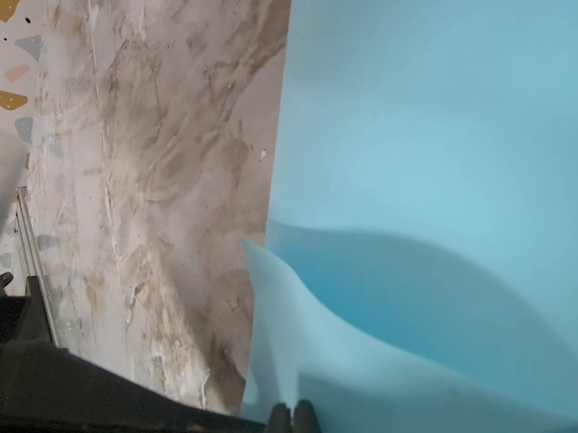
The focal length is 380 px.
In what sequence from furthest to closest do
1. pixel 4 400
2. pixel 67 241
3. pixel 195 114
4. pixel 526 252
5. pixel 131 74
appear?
pixel 67 241 → pixel 131 74 → pixel 195 114 → pixel 4 400 → pixel 526 252

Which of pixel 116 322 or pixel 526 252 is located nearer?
pixel 526 252

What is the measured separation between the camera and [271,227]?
12.7 centimetres

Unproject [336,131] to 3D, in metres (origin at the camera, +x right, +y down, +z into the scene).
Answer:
(0.013, -0.022, 0.105)

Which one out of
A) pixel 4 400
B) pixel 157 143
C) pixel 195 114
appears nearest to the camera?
pixel 4 400

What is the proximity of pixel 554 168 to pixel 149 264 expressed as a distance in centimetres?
19.0

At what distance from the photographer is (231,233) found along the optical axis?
147mm

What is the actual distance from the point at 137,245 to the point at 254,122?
0.12 meters

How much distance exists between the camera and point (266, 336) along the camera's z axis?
124 millimetres

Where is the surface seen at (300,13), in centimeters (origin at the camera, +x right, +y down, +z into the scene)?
(0.4, -6.1, 11.9)

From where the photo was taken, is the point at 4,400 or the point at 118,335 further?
the point at 118,335

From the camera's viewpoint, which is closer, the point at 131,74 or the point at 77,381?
the point at 77,381

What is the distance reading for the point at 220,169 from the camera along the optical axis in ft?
0.51

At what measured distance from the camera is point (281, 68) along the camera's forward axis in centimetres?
12.6

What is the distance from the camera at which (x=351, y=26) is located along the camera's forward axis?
10.2 cm

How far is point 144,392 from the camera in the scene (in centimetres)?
10.5

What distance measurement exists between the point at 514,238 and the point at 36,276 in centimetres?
53.6

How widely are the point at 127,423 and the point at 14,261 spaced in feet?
2.12

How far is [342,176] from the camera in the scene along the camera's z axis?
10.3 cm

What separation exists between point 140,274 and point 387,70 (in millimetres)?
179

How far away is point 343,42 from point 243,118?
0.169 ft

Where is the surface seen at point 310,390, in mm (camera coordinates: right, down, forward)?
(6, 46, 107)

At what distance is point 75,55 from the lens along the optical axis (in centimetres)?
34.5
